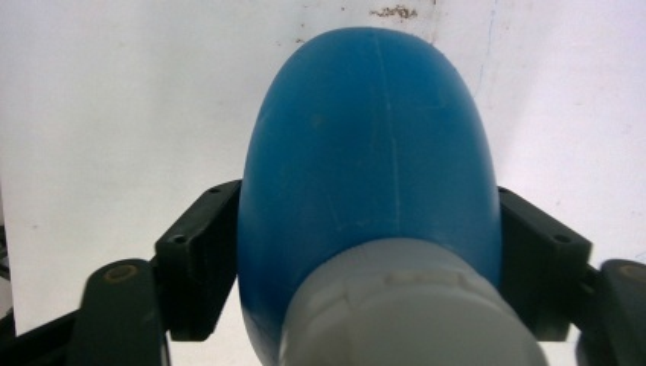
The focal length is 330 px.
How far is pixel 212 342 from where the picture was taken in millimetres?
254

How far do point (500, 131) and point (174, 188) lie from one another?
222mm

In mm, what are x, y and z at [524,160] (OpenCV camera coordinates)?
(140, -15, 228)

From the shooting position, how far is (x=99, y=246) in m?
0.228

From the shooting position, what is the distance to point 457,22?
20.3 cm

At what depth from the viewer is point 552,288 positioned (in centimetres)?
7.0

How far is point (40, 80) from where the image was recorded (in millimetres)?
199

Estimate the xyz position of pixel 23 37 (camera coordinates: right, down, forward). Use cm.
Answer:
(-17.5, -8.5, 19.3)

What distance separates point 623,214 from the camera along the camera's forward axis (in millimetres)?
243

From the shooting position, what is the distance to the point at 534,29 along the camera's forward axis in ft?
0.678

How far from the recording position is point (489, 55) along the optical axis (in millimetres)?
209

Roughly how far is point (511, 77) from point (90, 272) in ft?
1.036

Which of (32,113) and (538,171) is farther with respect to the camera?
(538,171)

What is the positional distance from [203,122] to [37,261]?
6.10 inches

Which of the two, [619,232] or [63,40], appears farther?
[619,232]

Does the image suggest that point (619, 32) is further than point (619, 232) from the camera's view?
No

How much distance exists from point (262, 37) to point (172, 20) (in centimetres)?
5.3
